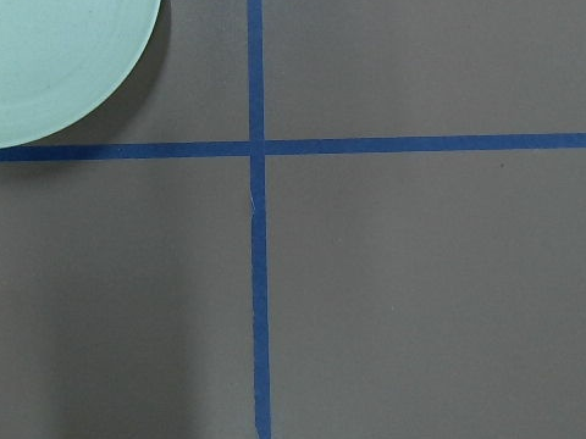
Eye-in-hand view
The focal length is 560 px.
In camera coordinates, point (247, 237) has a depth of 38.6 centimetres.
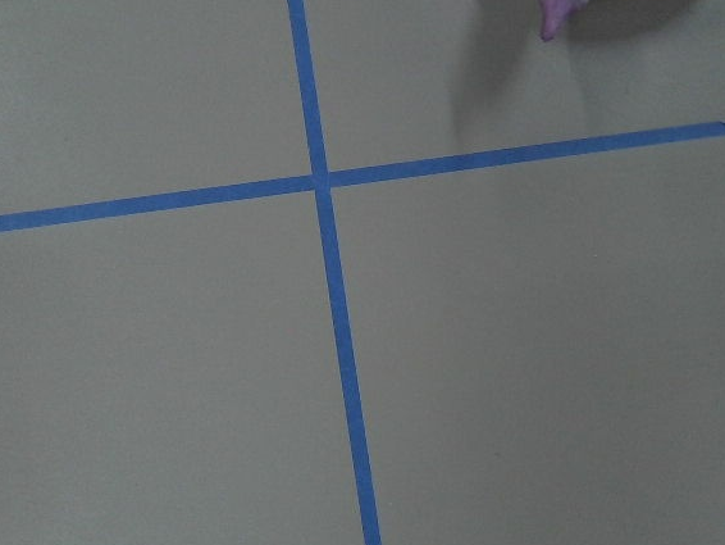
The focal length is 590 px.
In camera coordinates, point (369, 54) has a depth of 37.0 centimetres.
